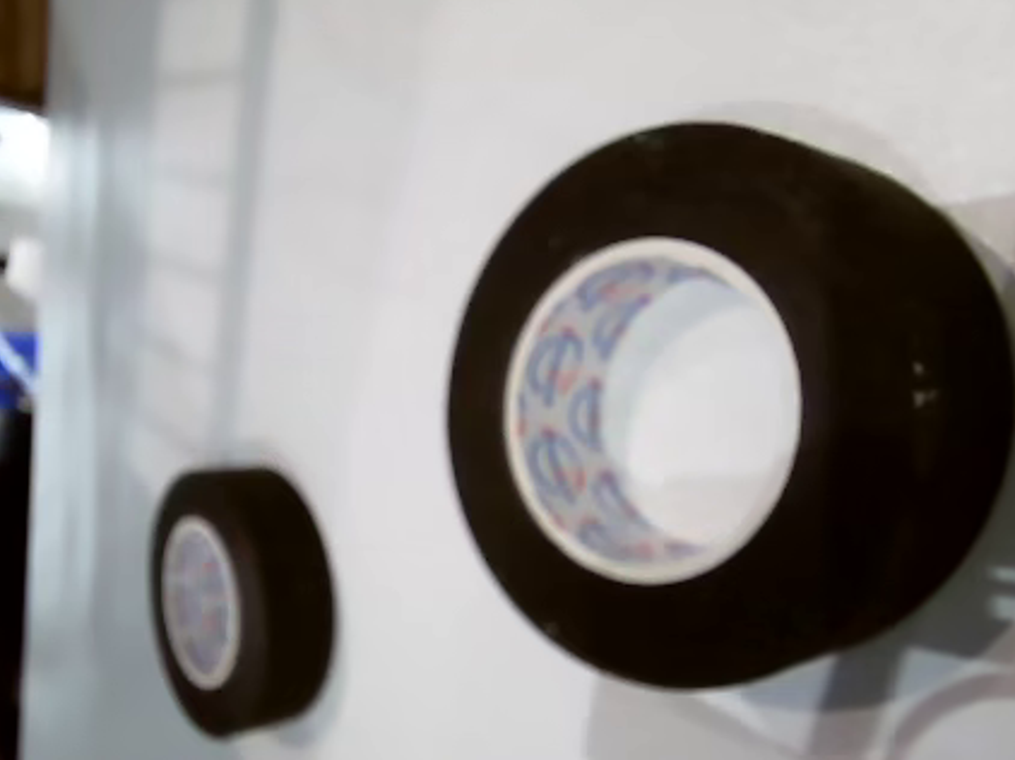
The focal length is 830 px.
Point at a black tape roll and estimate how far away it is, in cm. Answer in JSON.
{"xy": [236, 554], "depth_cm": 18.5}
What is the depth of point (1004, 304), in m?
0.077
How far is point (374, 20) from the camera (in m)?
0.152
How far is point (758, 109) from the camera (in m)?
0.095
